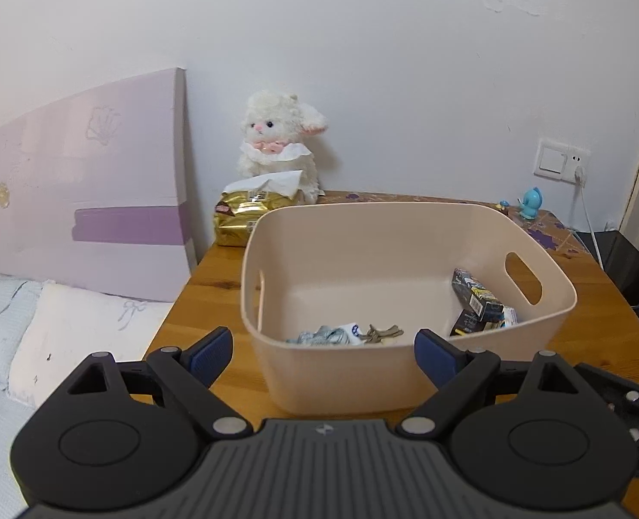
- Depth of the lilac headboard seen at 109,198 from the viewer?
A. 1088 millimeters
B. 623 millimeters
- B. 623 millimeters
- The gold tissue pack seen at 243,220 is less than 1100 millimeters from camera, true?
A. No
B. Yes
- B. Yes
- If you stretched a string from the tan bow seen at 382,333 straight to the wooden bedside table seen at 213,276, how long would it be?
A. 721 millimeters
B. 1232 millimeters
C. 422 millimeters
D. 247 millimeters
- D. 247 millimeters
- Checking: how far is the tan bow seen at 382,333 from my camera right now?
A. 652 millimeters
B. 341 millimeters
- B. 341 millimeters
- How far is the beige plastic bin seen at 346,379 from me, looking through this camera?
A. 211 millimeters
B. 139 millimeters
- A. 211 millimeters
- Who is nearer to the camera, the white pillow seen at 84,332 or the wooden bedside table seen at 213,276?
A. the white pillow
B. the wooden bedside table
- B. the wooden bedside table
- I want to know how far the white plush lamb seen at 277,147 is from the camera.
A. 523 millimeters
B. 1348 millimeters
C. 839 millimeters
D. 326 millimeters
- A. 523 millimeters
